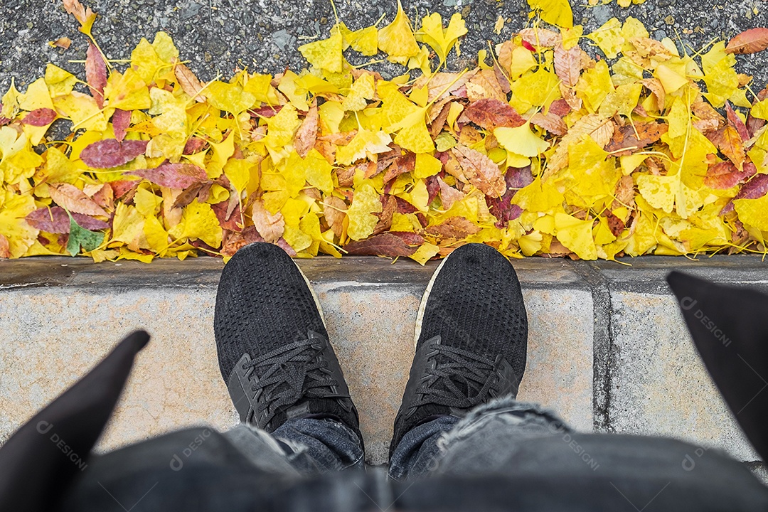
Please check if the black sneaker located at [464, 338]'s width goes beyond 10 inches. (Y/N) N.
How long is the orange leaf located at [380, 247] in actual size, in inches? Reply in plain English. It's 3.0 inches long.
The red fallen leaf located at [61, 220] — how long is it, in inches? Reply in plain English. Roughly 3.4 inches.
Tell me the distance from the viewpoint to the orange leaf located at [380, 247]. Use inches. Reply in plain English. Roughly 29.5 inches.
